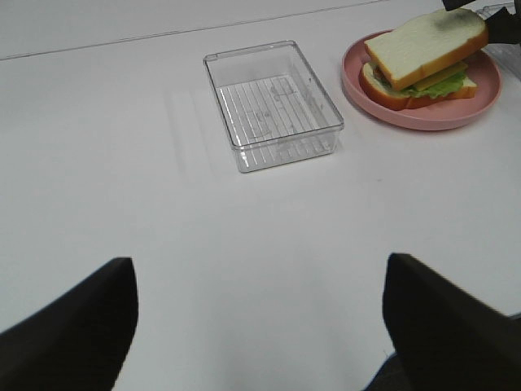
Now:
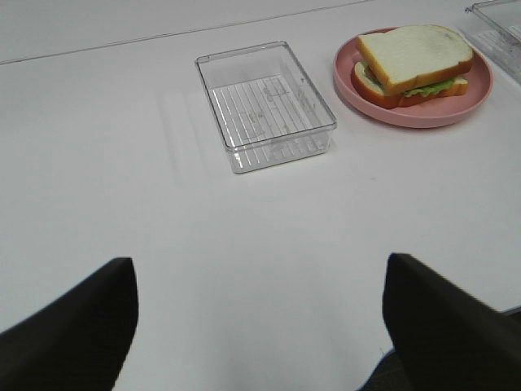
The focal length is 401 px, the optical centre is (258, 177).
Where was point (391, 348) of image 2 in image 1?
[394, 350]
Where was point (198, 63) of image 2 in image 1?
[206, 61]
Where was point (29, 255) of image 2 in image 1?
[35, 249]
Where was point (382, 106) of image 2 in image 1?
[389, 107]
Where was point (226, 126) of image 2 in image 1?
[233, 125]
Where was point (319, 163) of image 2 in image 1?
[325, 163]
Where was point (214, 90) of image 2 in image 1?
[221, 89]
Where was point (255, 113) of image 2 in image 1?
[262, 112]
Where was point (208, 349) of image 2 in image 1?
[212, 347]
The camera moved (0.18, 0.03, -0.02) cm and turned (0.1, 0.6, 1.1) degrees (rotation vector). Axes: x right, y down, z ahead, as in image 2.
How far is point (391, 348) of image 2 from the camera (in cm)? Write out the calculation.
In image 1: (394, 350)
Lens distortion: small
Without the rotation = (394, 350) rotated by (-0.1, -0.6, -1.1) degrees = (393, 348)
Disparity in x = 393 - 391 = 2 px, too small to triangulate
Depth by eye: about 34.4 cm
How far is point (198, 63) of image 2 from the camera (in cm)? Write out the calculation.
In image 1: (206, 61)
Lens distortion: small
Without the rotation = (206, 61) rotated by (-0.1, -0.6, -1.1) degrees = (200, 63)
Disparity in x = 200 - 198 = 2 px, too small to triangulate
Depth by eye: about 54.8 cm
